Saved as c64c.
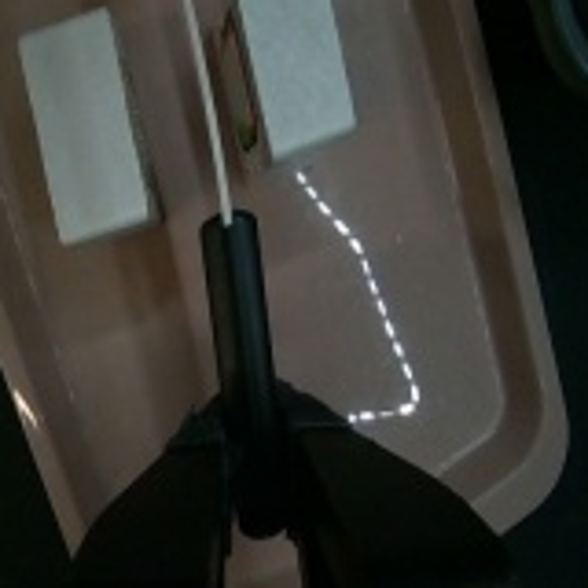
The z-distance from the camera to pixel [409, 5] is 17.3 cm.
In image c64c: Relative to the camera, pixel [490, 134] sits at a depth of 17.1 cm.
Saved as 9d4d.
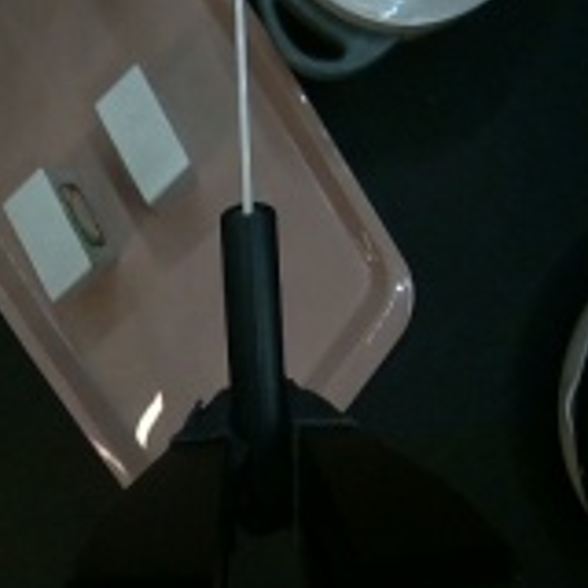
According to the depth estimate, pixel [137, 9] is 24.8 cm from the camera.
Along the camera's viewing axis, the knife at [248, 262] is 11.6 cm out.
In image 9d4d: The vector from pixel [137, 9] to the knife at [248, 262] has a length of 16.9 cm.
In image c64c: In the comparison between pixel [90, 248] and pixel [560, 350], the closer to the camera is pixel [90, 248].
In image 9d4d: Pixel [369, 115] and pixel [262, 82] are 4.8 cm apart.
